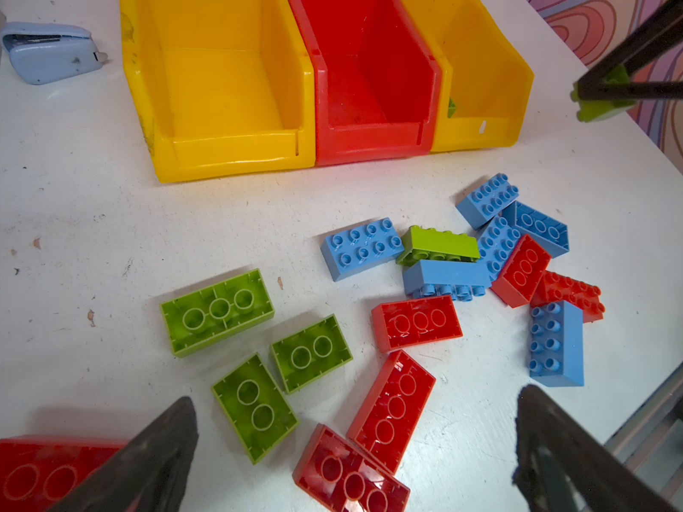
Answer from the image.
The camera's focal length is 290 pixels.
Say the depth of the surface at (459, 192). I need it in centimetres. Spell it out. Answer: Thirty-two centimetres
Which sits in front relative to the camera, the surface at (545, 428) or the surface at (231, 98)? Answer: The surface at (545, 428)
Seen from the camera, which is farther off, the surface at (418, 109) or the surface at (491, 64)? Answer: The surface at (491, 64)
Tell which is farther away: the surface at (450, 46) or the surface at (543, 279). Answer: The surface at (450, 46)
